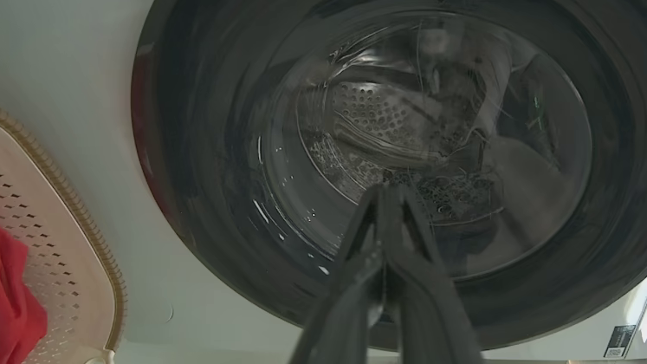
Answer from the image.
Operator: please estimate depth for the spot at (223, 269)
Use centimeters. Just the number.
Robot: 47.6
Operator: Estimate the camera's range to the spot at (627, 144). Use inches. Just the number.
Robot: 12.0
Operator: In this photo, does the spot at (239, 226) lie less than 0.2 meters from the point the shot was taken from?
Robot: no
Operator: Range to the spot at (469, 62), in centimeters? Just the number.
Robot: 34.1
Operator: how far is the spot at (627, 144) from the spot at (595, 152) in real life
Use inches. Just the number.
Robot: 1.0
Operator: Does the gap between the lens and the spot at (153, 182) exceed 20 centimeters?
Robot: yes
